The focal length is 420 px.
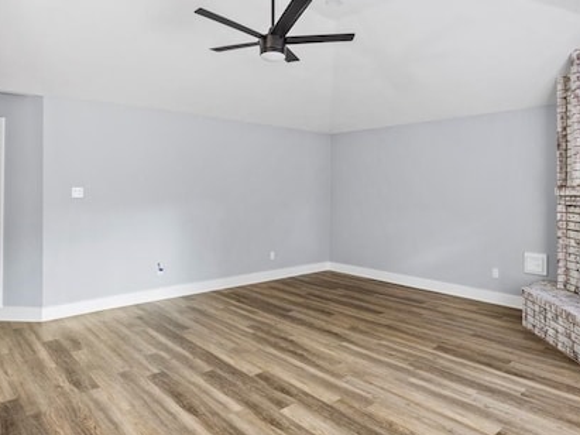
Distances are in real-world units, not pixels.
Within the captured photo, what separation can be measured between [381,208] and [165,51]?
370 centimetres

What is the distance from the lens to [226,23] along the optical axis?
3.08 metres

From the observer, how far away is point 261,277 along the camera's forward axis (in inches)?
250

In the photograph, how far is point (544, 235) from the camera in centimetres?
467

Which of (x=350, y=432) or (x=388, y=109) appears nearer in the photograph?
(x=350, y=432)

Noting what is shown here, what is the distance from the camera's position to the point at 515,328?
163 inches

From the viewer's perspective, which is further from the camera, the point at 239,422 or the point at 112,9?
the point at 112,9

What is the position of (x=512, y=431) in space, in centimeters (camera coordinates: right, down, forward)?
(128, 122, 242)

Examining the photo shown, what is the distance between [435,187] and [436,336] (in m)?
2.38

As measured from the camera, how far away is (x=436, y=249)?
566cm

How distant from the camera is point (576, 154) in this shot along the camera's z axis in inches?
155

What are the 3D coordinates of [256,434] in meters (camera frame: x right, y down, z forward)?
(-0.19, 1.22, 2.45)

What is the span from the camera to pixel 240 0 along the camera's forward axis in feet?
13.2

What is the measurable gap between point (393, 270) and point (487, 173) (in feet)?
6.40

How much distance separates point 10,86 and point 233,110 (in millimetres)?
2500

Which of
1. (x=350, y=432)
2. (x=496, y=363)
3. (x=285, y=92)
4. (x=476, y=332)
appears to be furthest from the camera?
(x=285, y=92)

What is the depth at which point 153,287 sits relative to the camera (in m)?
5.31

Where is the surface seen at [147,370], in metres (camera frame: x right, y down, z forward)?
(-1.08, 1.16, 3.31)

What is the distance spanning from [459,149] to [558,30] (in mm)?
1929

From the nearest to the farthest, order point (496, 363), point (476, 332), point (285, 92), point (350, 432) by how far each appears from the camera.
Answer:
1. point (350, 432)
2. point (496, 363)
3. point (476, 332)
4. point (285, 92)

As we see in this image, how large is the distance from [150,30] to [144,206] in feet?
6.82

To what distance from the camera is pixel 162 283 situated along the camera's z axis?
5.40 m

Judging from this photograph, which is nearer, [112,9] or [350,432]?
[350,432]
